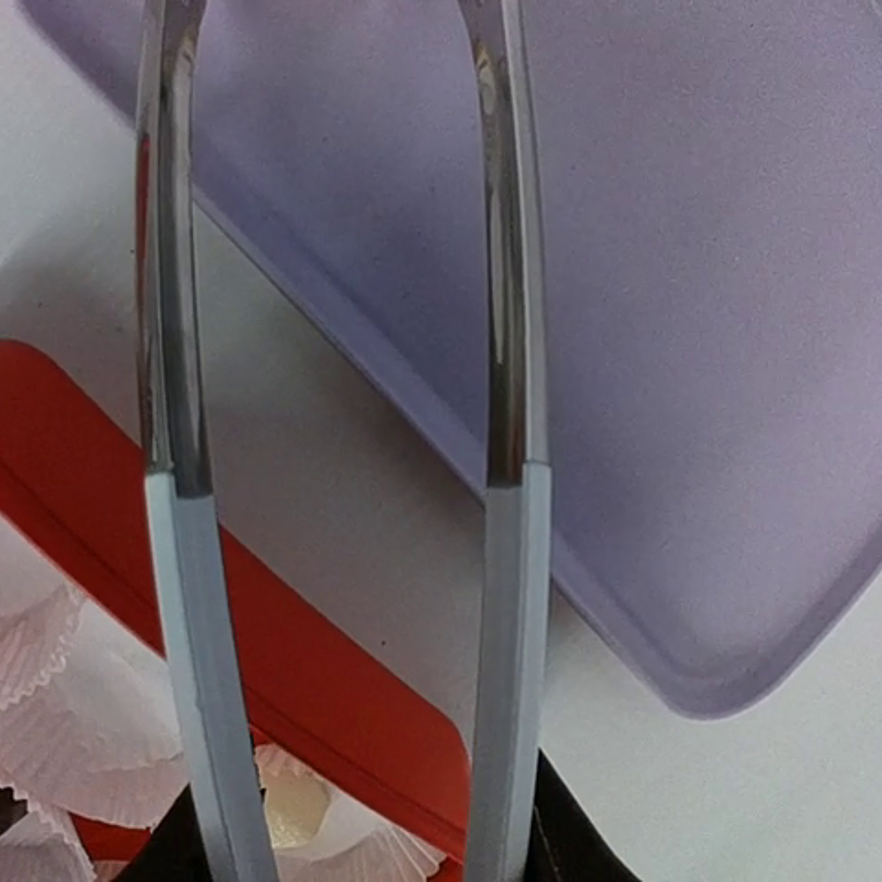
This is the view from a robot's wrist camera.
If the orange tray located at [52, 463] were picked up and set down at the purple tray located at [759, 160], which way would it have moved across the image: left or right?
Answer:
Right
To head to the orange tray located at [52, 463], should the purple tray located at [759, 160] move down or up in the image?
Answer:
Down
